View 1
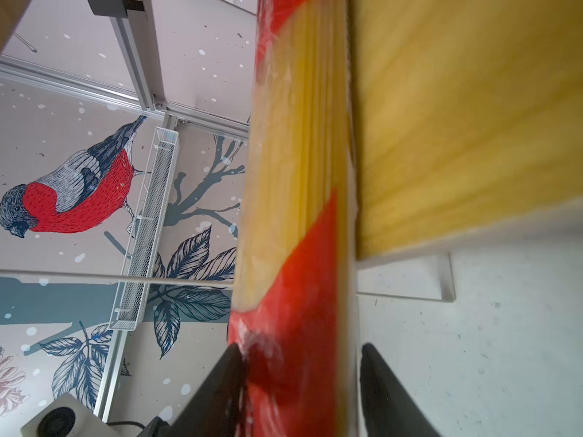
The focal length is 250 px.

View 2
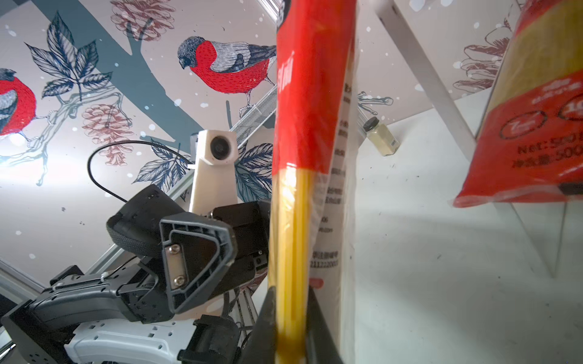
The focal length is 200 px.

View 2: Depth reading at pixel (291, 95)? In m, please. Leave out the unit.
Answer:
0.073
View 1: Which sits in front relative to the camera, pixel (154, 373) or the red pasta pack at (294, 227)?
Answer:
red pasta pack at (294, 227)
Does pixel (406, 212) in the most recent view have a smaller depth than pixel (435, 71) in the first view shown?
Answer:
No
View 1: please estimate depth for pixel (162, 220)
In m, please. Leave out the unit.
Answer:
0.658
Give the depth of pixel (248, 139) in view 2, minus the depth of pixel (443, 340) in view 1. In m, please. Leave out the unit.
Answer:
0.467
